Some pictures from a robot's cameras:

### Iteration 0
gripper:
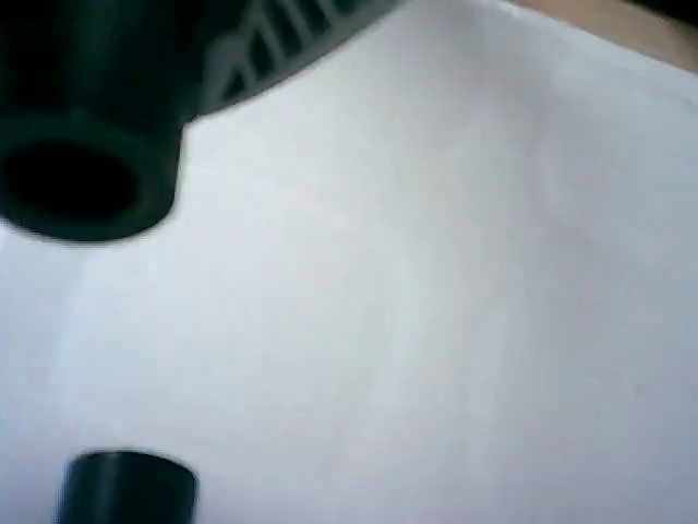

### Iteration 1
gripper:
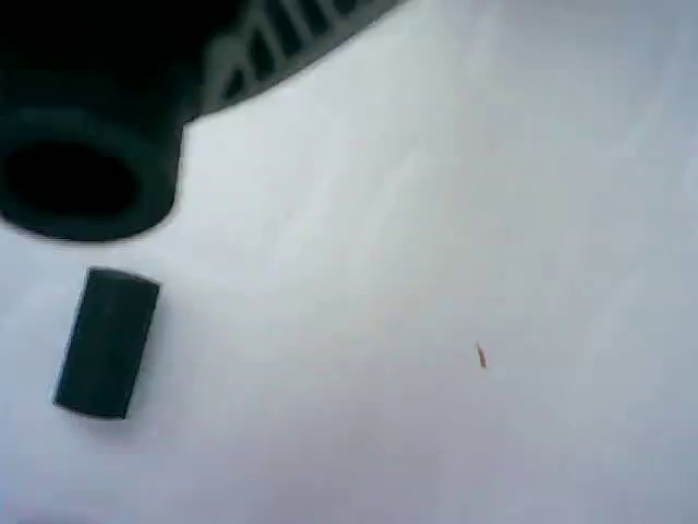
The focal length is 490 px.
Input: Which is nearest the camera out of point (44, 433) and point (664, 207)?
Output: Point (44, 433)
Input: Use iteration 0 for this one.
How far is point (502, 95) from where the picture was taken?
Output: 6.9 inches
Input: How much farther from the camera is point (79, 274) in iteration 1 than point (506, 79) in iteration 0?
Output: 4.1 inches
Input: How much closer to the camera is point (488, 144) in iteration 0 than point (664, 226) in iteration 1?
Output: 5.0 inches
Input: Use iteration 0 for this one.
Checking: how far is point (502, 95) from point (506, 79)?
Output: 0.2 inches
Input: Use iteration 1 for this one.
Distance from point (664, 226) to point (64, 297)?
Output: 14.1 inches
